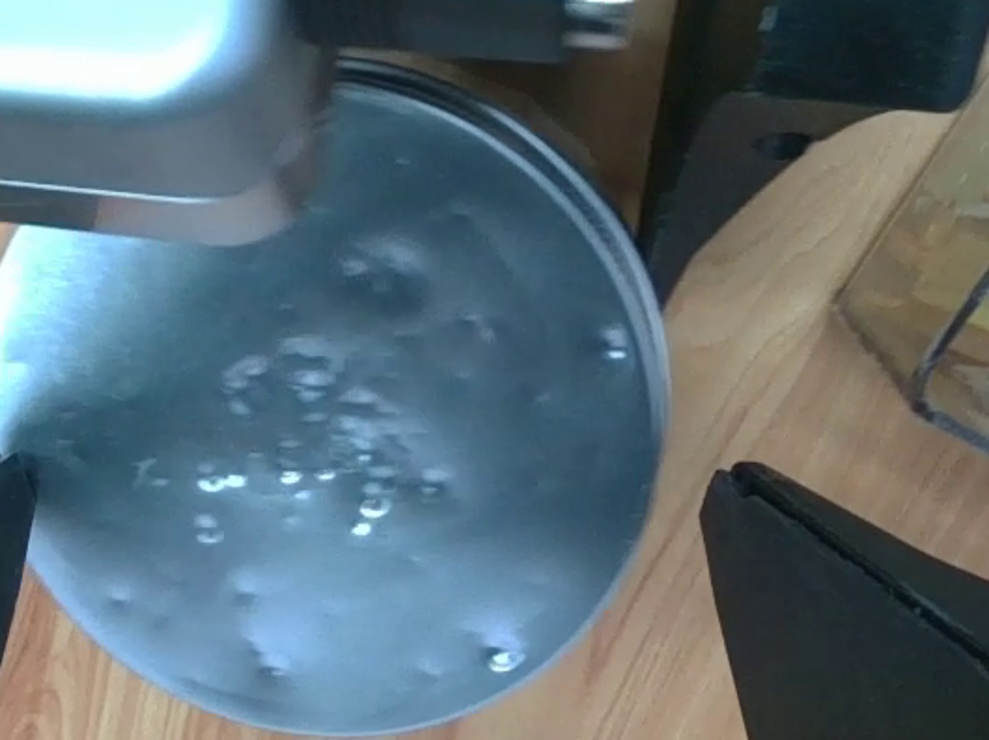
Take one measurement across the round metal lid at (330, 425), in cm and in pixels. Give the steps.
True span ≈ 8.4 cm
Edge pixels: (40, 575), (641, 267)
Span in pixels = √((641 - 40)² + (575 - 267)²) = 675 px
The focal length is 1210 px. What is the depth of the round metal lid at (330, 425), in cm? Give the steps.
Distance from the camera = focal length · true span / span in pixels = 1210 · 8.4 / 675 = 15.1 cm
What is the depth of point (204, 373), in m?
0.14
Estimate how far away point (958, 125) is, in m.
0.21
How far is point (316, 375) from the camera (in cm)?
14.3
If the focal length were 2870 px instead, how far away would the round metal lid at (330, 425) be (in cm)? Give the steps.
Distance from the camera = focal length · true span / span in pixels = 2870 · 8.4 / 675 = 35.7 cm
